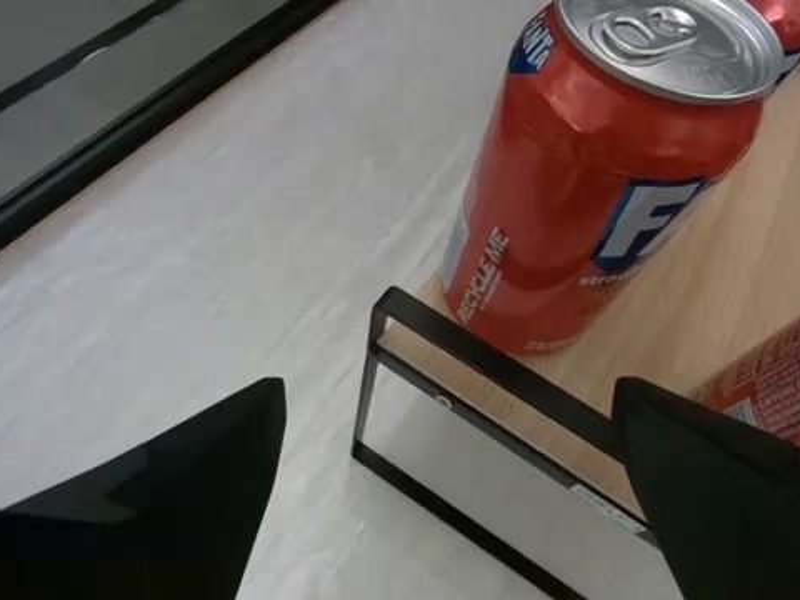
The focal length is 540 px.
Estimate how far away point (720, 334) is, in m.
0.235
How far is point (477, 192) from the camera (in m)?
0.167
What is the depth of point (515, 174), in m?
0.143
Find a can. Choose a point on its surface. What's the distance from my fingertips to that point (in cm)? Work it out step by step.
Where the fingertips would meet: at (445, 399), depth ≈ 11.0 cm
Can: at (640, 77), depth ≈ 11.5 cm
Ahead = object depth − fingertip depth = 11.5 − 11.0 = 0.5 cm
Right of the fingertips ≈ 4.3 cm
Down from the fingertips ≈ -6.8 cm
Total distance = √(ahead² + right² + down²) = √(0.5² + 4.3² + (-6.8)²) = 8.1 cm
